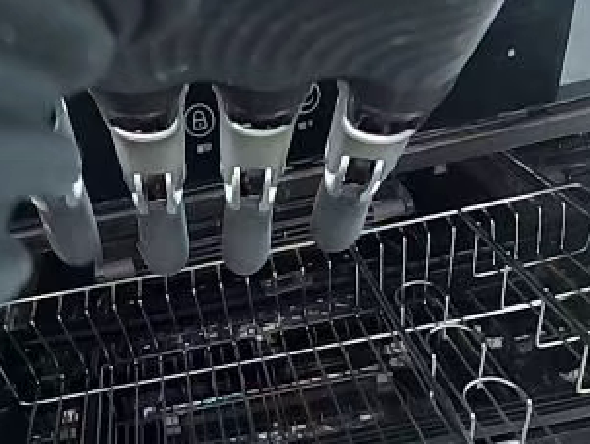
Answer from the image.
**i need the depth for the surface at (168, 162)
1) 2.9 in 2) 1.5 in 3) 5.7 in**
3

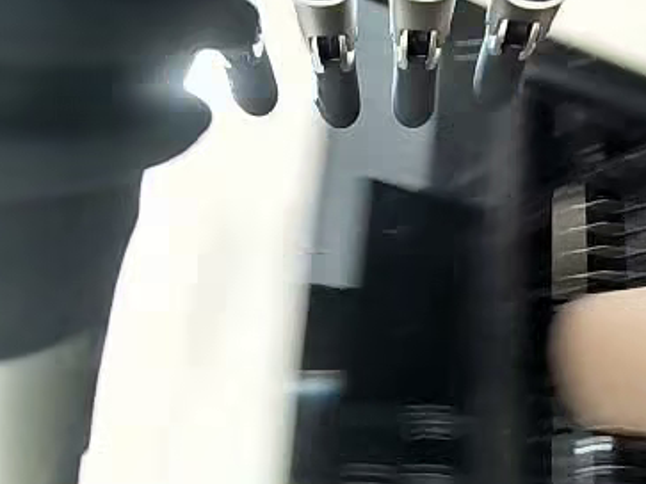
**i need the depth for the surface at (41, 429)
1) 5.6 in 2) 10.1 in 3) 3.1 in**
3

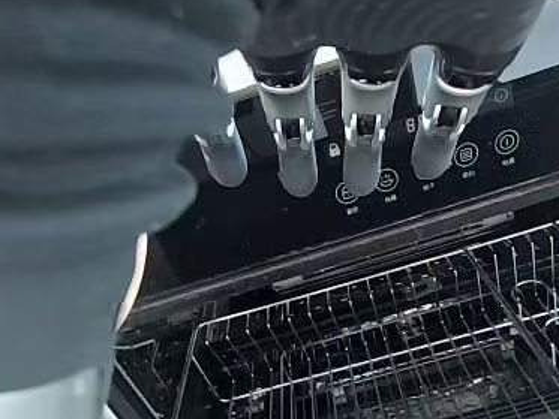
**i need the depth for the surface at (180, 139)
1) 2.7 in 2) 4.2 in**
1

